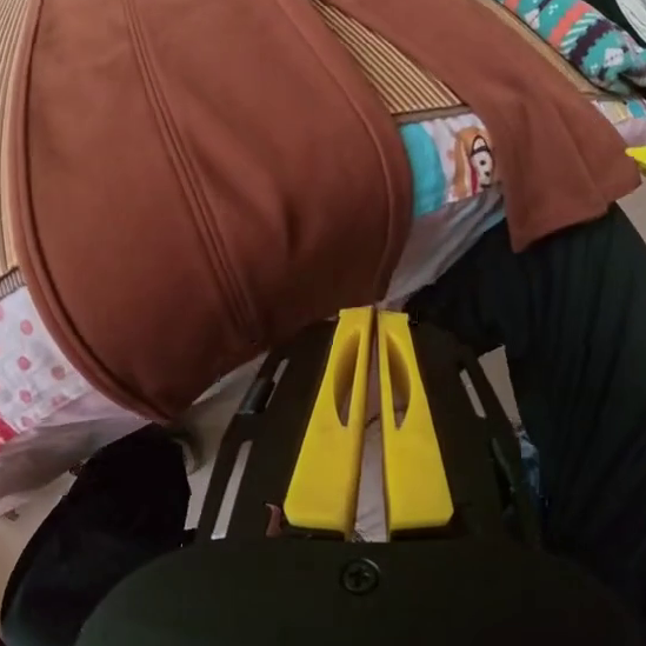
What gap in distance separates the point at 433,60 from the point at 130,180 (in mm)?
266

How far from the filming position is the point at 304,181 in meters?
0.16

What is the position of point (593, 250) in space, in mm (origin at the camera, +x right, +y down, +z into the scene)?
(286, -79, 272)

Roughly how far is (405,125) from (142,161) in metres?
0.17

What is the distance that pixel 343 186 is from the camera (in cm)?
17.1

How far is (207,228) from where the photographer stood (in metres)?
0.15

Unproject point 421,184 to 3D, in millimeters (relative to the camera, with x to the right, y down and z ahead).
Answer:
(67, -98, 214)

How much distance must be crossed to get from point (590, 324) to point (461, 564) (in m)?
0.33

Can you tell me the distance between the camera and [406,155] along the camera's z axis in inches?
7.35

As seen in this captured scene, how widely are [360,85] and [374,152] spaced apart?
51mm

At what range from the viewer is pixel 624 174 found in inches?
9.41

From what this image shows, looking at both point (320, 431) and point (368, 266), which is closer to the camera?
point (320, 431)

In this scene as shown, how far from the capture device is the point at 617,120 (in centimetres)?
32.1

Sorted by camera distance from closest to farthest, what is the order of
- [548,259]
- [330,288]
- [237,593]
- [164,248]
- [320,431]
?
[237,593], [320,431], [164,248], [330,288], [548,259]

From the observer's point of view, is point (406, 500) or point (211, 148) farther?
point (211, 148)

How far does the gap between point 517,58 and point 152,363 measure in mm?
416

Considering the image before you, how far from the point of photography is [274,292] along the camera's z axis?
0.18 meters

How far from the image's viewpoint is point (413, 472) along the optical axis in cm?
6.8

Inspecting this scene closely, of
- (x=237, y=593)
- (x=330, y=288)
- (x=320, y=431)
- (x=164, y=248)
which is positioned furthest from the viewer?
(x=330, y=288)

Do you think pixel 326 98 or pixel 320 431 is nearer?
pixel 320 431

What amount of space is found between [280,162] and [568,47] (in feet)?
1.74

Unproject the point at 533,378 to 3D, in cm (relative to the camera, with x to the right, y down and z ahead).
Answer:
(23.6, 6.4, 32.2)

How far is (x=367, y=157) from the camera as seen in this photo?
17.3 cm
